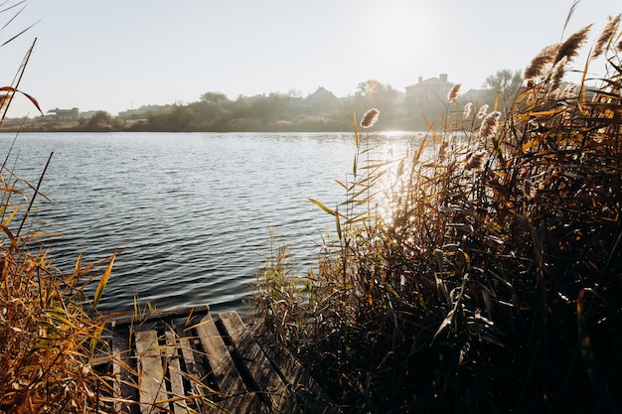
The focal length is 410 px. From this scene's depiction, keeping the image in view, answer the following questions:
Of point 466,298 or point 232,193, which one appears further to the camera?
point 232,193

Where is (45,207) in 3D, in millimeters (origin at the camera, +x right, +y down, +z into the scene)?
(-7973, 30, 12250)

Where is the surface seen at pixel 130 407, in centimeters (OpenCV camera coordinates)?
(-133, 148, 301)

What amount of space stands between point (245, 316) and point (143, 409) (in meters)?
2.75

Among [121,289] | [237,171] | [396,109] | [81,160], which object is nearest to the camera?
[121,289]

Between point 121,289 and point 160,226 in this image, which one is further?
point 160,226

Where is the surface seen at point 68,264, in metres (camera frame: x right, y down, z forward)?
(-4.57, 1.08, 7.68)

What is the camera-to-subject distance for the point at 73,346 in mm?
2092

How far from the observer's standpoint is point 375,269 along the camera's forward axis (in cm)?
321

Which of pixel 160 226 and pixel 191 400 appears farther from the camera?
pixel 160 226

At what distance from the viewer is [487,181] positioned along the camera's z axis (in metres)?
2.65

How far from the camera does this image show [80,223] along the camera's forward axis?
1055 centimetres

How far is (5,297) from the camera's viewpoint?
7.07 ft

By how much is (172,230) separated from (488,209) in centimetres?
886

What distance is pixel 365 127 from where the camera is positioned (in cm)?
343

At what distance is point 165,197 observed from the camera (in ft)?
47.2

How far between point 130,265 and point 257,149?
88.8 feet

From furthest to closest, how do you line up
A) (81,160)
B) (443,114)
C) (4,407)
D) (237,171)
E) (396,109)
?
1. (396,109)
2. (81,160)
3. (237,171)
4. (443,114)
5. (4,407)

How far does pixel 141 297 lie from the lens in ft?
20.9

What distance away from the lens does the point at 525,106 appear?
3055mm

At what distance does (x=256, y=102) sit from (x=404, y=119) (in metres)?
29.8

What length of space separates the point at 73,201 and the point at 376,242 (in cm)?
1291

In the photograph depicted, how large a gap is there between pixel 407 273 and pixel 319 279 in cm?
206
